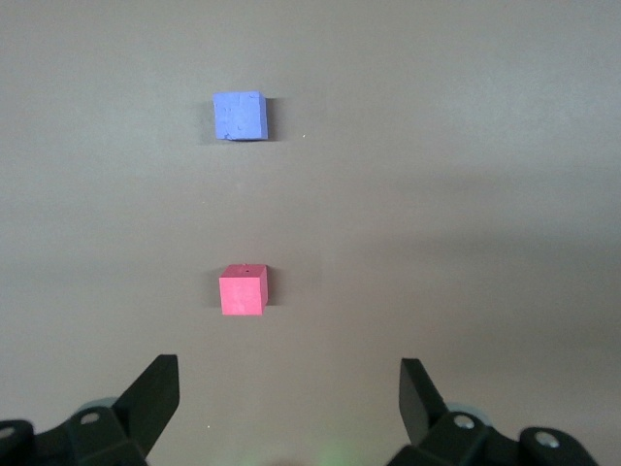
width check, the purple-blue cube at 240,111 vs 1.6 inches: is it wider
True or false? true
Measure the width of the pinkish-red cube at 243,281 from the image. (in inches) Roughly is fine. 3
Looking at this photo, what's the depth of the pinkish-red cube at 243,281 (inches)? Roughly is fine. 21
